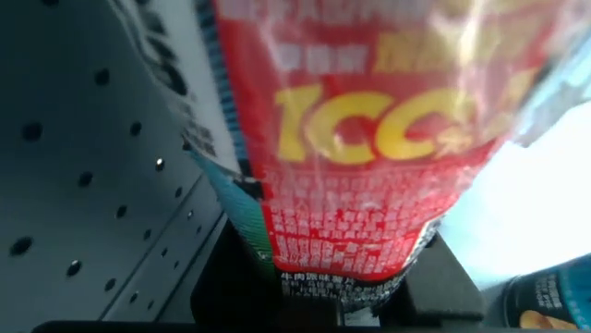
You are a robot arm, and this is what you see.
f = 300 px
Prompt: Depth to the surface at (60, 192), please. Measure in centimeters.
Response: Roughly 9.0 cm.

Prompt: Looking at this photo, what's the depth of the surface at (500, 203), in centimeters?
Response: Its depth is about 24.0 cm.

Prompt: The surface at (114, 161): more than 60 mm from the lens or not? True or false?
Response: true

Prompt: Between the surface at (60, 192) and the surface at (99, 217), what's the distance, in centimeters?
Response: The distance is about 2.1 cm.

